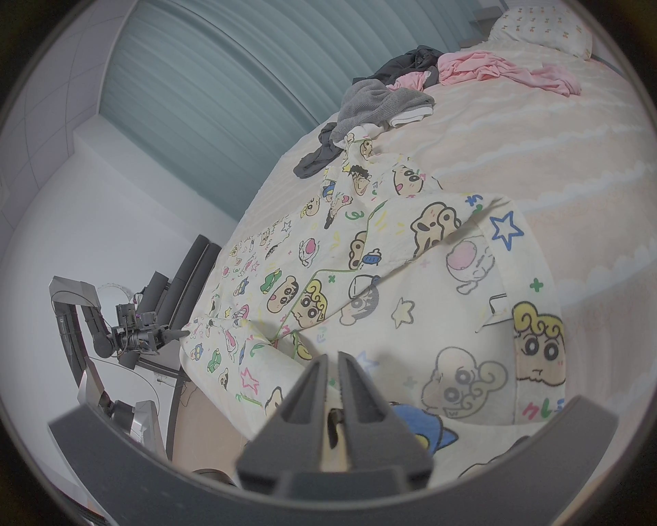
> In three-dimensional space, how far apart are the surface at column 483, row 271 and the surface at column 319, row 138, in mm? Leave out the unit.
536
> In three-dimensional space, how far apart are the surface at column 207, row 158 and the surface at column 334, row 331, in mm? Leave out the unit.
2188
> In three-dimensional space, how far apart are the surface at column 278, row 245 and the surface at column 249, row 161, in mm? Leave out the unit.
1712
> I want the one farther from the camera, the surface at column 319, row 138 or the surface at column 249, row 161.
surface at column 249, row 161
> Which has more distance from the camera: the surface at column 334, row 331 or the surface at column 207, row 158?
surface at column 207, row 158
